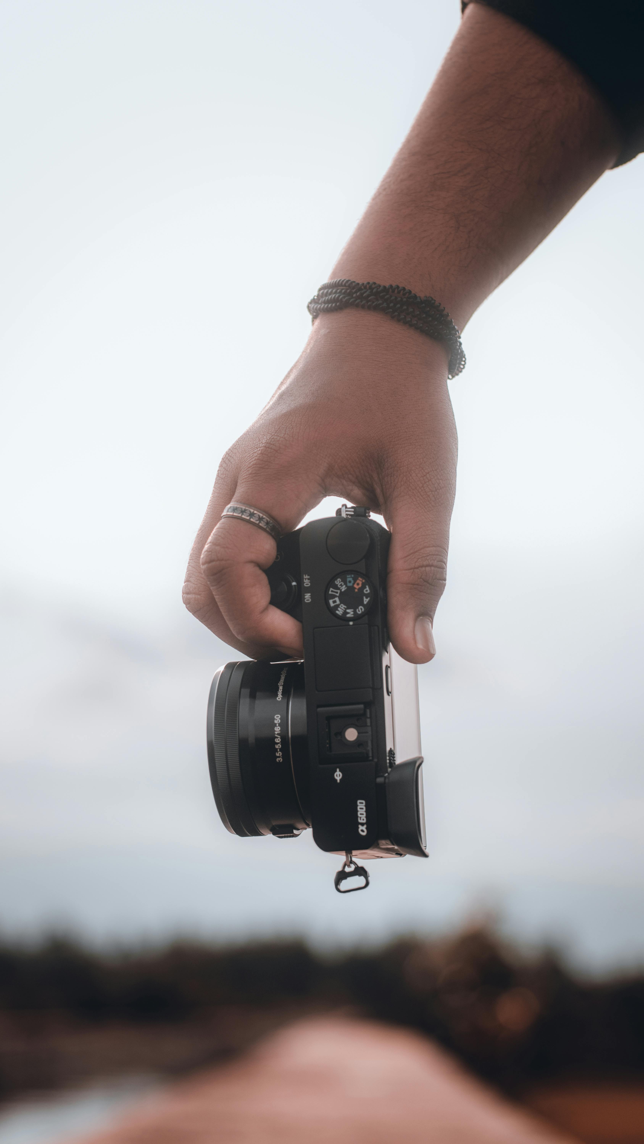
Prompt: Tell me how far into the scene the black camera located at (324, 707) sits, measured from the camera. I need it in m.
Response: approximately 0.322 m

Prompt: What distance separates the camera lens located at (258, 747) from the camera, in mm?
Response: approximately 339 mm

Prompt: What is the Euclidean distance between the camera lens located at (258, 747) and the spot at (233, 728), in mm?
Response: approximately 12 mm

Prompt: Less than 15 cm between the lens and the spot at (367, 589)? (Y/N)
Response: N

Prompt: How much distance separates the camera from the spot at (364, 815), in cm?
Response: approximately 31.5 cm

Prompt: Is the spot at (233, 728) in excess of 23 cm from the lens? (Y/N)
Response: Y

